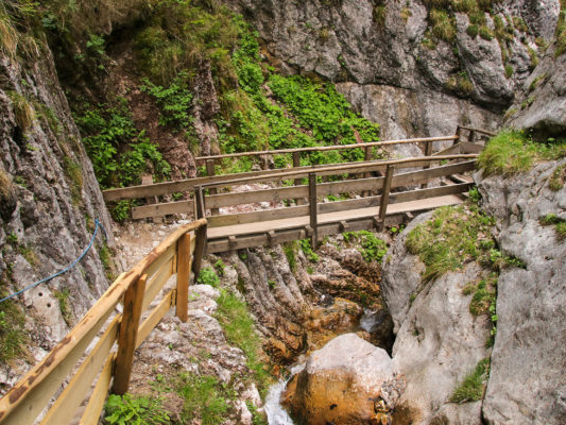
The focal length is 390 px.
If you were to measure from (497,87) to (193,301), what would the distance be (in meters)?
15.5

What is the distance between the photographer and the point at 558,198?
17.8 ft

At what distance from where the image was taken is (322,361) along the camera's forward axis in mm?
6011

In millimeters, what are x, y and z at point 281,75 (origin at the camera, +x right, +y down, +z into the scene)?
(-36, -5255, 15037)

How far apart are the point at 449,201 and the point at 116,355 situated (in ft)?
24.4

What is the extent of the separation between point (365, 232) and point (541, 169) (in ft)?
19.4

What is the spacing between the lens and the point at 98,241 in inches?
241

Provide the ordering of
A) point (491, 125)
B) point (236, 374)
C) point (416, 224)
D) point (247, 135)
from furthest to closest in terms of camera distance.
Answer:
point (491, 125) → point (247, 135) → point (416, 224) → point (236, 374)

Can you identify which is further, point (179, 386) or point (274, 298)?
point (274, 298)

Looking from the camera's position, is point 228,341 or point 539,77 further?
point 539,77

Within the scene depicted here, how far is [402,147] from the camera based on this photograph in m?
15.1

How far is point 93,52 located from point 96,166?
8.24 ft

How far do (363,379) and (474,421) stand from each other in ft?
5.49

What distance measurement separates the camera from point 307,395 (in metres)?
5.81

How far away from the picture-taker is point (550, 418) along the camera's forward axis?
362cm

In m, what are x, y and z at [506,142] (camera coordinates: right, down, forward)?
(4.50, -1.40, 7.77)

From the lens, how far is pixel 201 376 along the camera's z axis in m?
4.44

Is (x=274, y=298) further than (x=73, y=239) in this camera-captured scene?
Yes

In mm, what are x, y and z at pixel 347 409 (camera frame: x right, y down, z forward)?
(905, 2749, 5425)

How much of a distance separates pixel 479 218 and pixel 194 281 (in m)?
5.03

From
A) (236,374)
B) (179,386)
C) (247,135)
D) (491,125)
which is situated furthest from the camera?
(491,125)

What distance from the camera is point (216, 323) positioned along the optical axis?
5469 mm

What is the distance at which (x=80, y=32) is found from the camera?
8.19 meters
